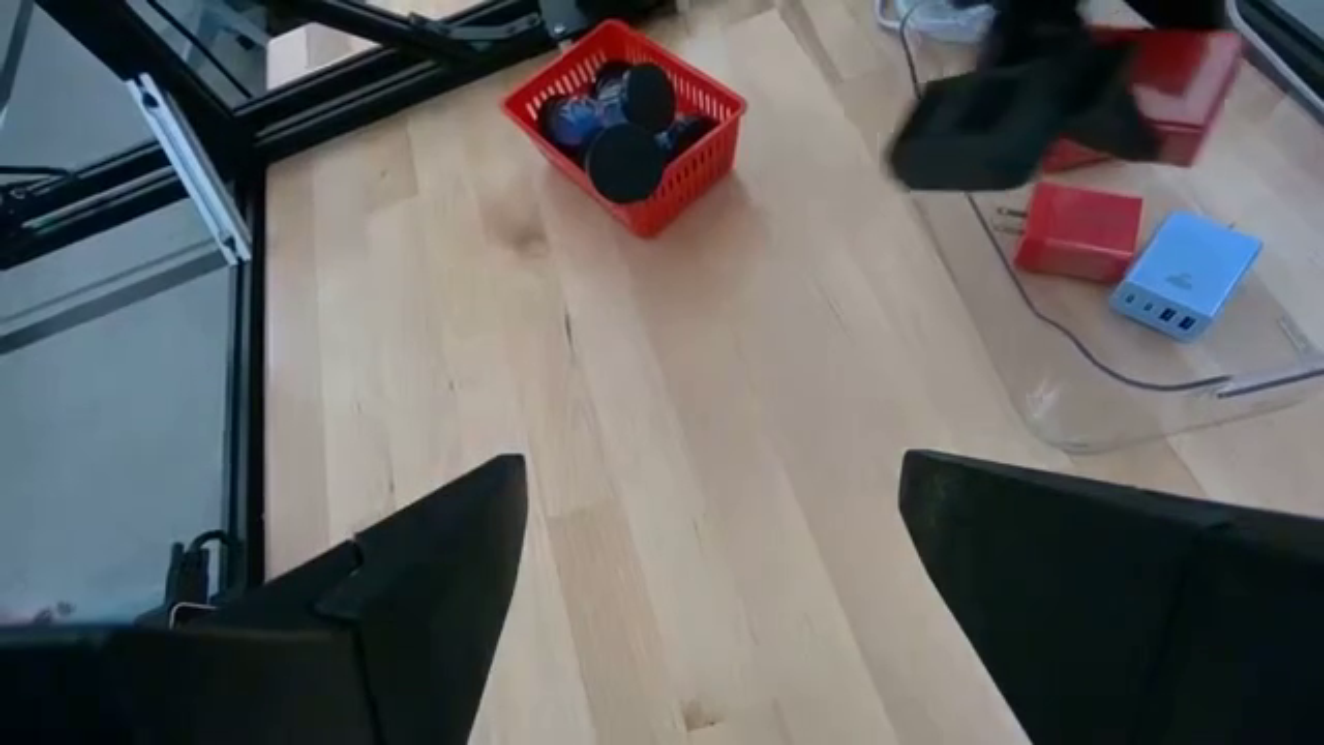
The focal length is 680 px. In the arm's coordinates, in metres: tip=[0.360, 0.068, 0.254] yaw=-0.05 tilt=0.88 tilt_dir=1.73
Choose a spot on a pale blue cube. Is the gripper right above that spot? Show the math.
Pale blue cube: pixel (1188, 270)
Spot straight below the gripper: (809, 651)
Offset right in the picture ≈ 0.216 m
Offset up in the picture ≈ 0.180 m
Picture right, in the arm's axes = (cos(yaw), sin(yaw)) = (cos(-0.05), sin(-0.05)) = (0.999, -0.050)
Picture up, in the arm's axes = (-sin(yaw), cos(yaw)) = (0.050, 0.999)
Move = offset right × picture right + offset up × picture up = 0.216 × (0.999, -0.050) + 0.180 × (0.050, 0.999) = (0.225, 0.169) m
Target = tip + move = (0.360, 0.068) + (0.225, 0.169) = (0.585, 0.237) m
Length of the move = √(0.225² + 0.169²) = 0.281 m
Lined up (within 0.02 m)? 0.281 ≥ 0.02, so no
